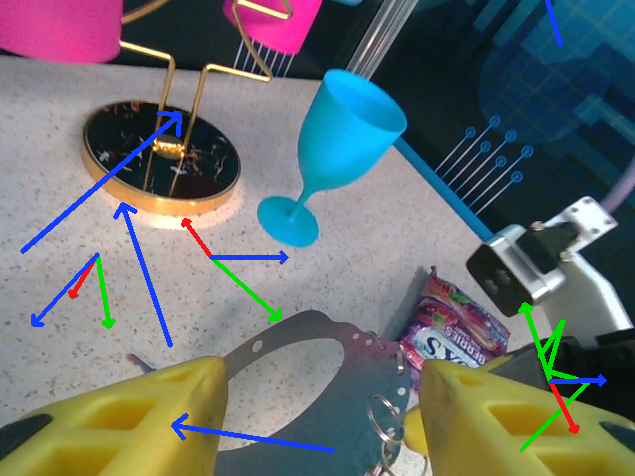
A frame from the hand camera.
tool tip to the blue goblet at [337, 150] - 26 cm.
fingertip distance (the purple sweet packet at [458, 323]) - 36 cm.
